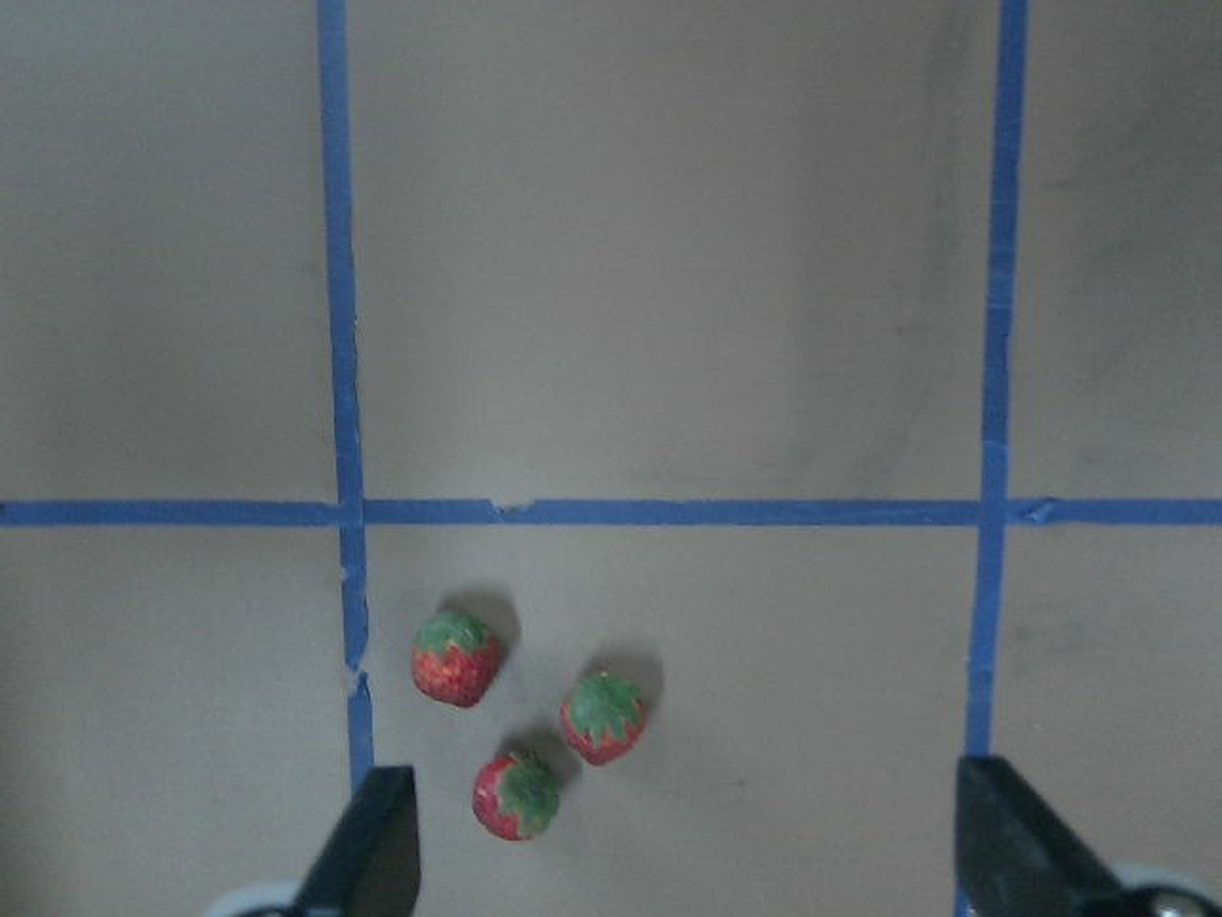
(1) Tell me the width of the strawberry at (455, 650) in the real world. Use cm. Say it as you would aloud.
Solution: Three centimetres.
